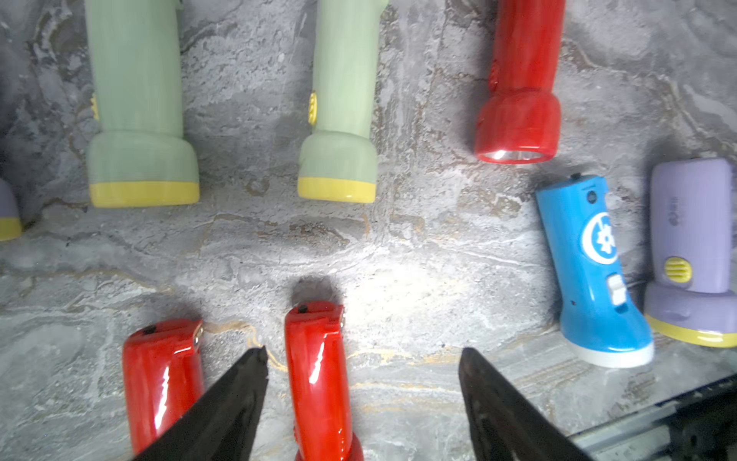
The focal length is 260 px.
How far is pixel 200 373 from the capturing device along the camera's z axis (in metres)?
0.159

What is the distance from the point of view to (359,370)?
190 millimetres

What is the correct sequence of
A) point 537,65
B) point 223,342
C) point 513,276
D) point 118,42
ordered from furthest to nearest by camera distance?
point 513,276 → point 223,342 → point 537,65 → point 118,42

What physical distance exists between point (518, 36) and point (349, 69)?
0.104m

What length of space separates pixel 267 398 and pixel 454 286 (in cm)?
15.5

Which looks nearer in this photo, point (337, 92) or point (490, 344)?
point (337, 92)

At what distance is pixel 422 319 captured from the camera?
0.192 m

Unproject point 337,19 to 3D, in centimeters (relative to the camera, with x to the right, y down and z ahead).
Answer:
(-1.3, -9.9, 13.8)

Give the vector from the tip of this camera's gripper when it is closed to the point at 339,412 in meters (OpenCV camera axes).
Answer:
(-0.014, 0.059, 0.060)

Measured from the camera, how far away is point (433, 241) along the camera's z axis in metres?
0.187

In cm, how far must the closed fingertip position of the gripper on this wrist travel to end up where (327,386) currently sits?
7.3

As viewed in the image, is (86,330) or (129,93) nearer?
(129,93)

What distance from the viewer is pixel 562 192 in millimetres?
170

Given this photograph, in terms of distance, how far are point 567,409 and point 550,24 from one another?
0.891ft

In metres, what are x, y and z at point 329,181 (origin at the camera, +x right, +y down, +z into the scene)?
(-0.017, -0.018, 0.134)

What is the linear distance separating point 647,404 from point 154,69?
1.411 ft

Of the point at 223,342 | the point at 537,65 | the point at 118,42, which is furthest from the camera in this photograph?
the point at 223,342

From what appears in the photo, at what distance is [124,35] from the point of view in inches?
4.91

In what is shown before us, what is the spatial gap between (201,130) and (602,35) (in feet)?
0.941

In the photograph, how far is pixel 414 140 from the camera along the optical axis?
178 millimetres

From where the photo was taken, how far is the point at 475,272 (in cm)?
19.3

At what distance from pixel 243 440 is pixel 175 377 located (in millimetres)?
100

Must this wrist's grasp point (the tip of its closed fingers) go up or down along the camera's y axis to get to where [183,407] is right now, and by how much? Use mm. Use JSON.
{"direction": "down", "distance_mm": 52}

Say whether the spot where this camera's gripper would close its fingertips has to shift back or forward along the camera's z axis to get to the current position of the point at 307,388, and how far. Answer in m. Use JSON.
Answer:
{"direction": "forward", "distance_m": 0.055}

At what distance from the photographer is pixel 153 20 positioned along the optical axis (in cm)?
12.9

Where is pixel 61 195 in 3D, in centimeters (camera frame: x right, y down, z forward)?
(-18.3, -1.3, 15.6)

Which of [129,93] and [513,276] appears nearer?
[129,93]
